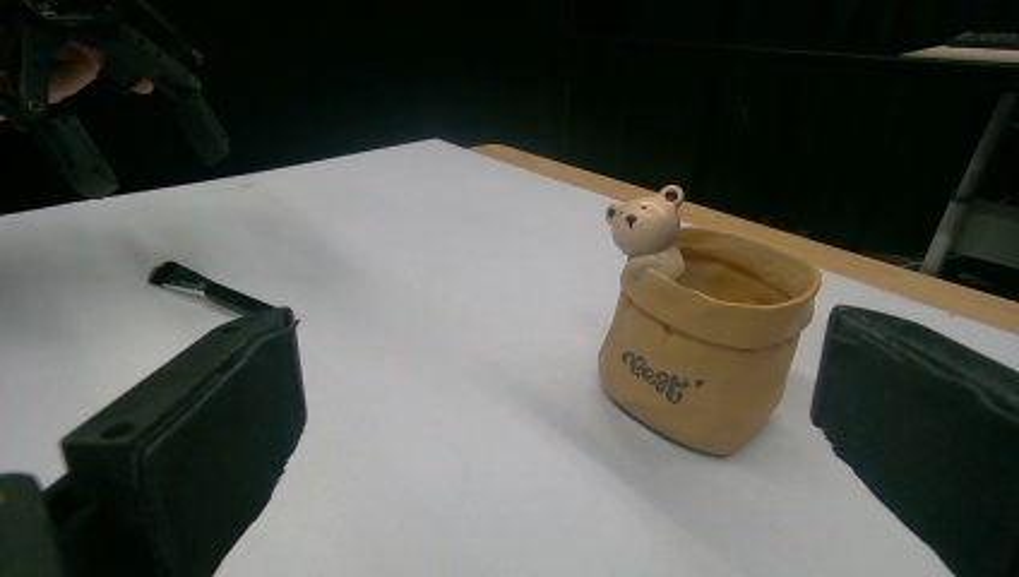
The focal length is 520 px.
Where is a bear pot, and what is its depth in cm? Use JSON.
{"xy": [702, 335], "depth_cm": 20.1}
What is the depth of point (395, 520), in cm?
20.2
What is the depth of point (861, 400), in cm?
7.4
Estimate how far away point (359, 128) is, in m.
1.10
